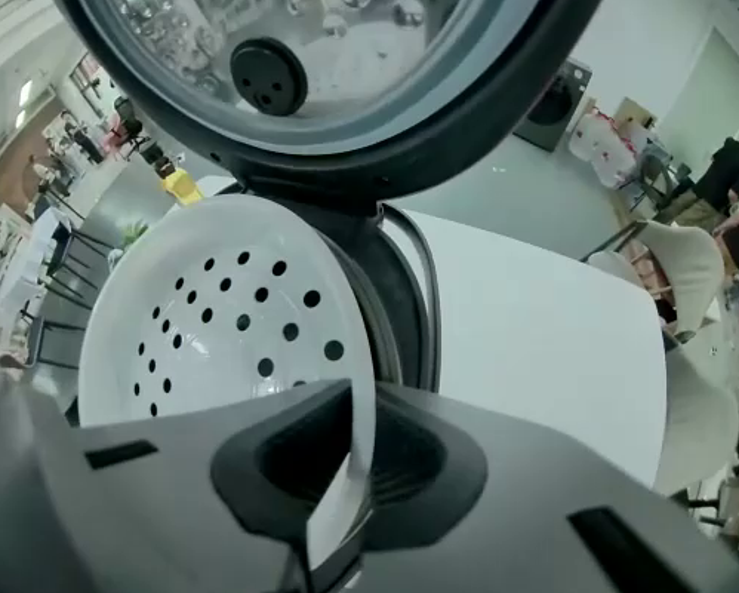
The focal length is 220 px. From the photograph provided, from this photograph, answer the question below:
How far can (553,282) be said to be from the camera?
324mm

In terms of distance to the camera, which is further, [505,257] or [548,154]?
[548,154]

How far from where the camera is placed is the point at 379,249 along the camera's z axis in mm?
146

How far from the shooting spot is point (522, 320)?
0.31 metres

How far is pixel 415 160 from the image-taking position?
10.0cm

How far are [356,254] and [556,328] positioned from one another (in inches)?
13.90

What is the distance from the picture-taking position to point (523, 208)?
133.5 centimetres

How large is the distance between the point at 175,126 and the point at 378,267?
7.57 inches

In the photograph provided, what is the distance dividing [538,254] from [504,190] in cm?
143.3

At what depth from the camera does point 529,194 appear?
1.37m

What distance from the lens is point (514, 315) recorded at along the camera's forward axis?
0.31 meters

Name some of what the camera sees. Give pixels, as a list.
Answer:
- tray (224, 332)

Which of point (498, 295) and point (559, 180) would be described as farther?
point (559, 180)

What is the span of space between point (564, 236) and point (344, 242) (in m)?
1.82

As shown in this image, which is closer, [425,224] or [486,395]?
[486,395]

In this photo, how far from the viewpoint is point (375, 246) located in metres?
0.15

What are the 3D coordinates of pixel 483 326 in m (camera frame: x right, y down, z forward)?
(0.166, 0.047, 0.309)

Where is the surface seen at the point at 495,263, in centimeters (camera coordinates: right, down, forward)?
(20.9, -5.2, 34.0)
